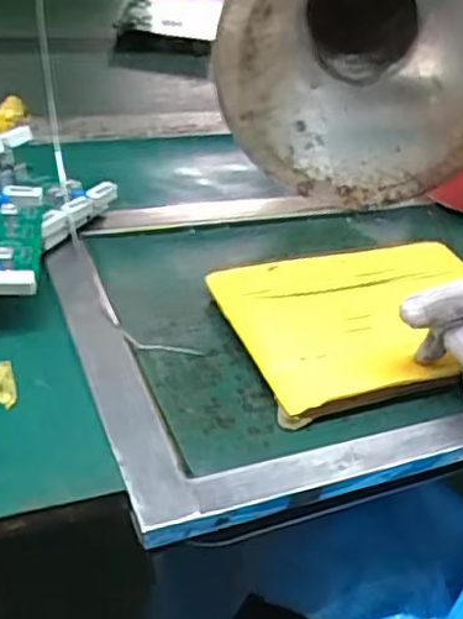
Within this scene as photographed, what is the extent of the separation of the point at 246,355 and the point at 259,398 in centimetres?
3.7

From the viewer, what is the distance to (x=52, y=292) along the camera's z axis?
1.589 ft

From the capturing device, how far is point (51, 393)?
1.343 feet

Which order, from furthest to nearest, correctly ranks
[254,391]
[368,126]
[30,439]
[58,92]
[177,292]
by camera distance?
[58,92] > [368,126] > [177,292] > [254,391] > [30,439]

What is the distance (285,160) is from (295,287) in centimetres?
14.9

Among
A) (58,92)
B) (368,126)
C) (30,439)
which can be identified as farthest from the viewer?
(58,92)

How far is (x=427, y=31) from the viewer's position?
0.594 metres

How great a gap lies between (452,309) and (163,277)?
21.0 cm

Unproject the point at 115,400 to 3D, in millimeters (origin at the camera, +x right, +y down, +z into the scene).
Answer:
(-63, 51, 406)

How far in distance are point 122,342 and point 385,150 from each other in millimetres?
299

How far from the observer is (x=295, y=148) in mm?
605

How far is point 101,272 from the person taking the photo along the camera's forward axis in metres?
0.510

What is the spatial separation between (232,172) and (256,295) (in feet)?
0.697

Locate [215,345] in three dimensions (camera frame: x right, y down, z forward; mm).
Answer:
(-10, 23, 464)

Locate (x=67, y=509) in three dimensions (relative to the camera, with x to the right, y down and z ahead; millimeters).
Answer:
(-77, 95, 348)

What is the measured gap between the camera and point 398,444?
1.290ft

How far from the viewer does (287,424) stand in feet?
1.337

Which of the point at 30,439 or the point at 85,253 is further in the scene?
the point at 85,253

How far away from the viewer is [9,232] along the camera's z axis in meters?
0.484

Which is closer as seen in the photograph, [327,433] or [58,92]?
[327,433]

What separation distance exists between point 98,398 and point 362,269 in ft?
0.713

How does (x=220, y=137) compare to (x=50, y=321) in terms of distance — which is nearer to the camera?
(x=50, y=321)

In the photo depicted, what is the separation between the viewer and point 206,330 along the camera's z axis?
18.74 inches
